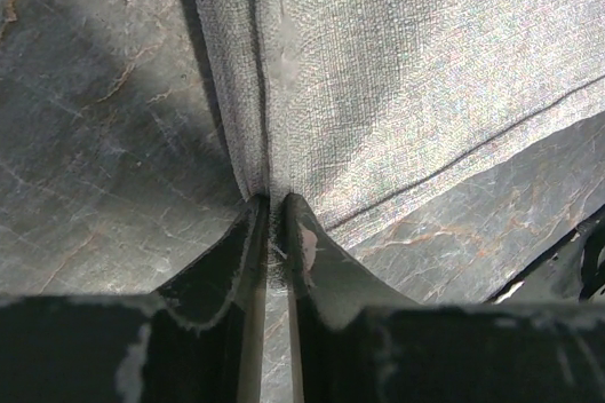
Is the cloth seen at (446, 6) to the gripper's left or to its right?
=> Right, no doubt.
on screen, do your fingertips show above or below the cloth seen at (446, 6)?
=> The fingertips appear below the cloth seen at (446, 6) in the picture.
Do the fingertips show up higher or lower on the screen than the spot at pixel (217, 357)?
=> In the camera image, the fingertips appear higher than the spot at pixel (217, 357).
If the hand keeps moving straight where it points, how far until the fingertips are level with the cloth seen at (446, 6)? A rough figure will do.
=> Still 5 centimetres.
